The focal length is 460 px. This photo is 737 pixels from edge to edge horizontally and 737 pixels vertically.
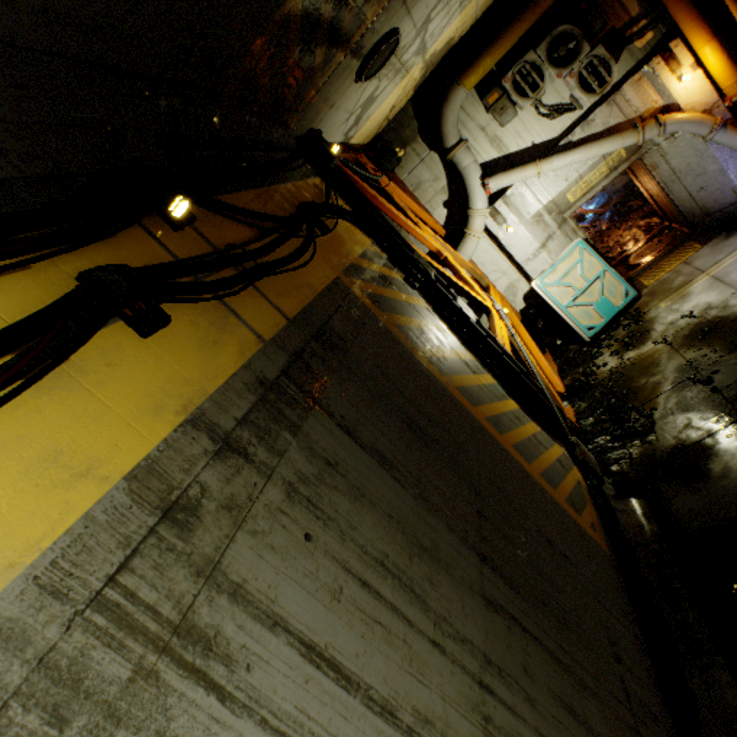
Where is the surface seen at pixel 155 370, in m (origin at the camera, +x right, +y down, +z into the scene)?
(-0.98, 0.01, 2.20)

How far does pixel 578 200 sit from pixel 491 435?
8815 mm

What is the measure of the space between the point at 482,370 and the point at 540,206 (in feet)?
21.9

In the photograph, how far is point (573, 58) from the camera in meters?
9.43

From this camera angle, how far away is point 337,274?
178 inches

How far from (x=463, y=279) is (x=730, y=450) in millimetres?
5546

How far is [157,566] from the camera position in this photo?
167 cm

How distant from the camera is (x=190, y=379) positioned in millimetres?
2322

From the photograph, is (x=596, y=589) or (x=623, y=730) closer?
(x=623, y=730)

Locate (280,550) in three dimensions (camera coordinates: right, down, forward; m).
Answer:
(-0.38, 0.80, 2.08)

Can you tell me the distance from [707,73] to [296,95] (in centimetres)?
952

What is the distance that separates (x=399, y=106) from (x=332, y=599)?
36.2 ft

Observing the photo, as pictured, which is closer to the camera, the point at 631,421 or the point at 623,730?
the point at 623,730

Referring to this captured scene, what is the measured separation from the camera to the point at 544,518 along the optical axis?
14.9 feet

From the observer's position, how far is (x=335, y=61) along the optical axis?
5443mm

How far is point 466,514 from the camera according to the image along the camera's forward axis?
346cm

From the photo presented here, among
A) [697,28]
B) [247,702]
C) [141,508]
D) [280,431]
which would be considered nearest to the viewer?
[247,702]

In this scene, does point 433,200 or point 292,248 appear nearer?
point 292,248

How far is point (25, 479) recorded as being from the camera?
1549mm

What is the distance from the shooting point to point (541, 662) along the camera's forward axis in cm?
298

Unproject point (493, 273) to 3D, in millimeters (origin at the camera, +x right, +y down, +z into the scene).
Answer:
(3334, -2515, 12070)

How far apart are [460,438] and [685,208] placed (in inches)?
410

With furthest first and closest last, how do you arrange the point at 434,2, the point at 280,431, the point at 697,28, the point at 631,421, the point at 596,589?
the point at 697,28
the point at 631,421
the point at 434,2
the point at 596,589
the point at 280,431
